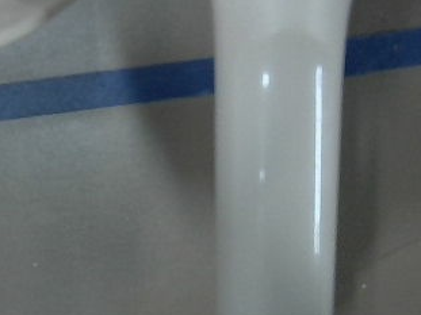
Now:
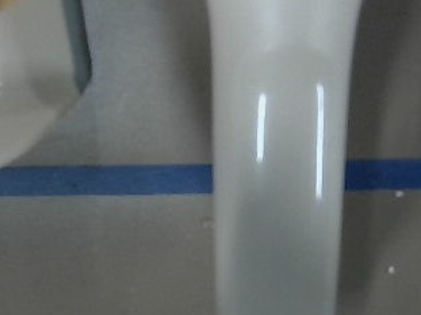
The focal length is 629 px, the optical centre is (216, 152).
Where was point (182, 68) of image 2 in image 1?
out of view
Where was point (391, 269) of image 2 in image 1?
out of view
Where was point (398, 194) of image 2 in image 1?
out of view
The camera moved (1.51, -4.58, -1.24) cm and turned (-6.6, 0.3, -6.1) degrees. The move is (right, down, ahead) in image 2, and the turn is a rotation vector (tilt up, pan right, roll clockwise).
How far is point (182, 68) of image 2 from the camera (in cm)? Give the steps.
Same point in image 1: out of view, so can't triangulate
Depth ≈ 15.3 cm
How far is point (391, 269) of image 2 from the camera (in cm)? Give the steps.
Same point in image 1: out of view, so can't triangulate
Depth ≈ 18.6 cm
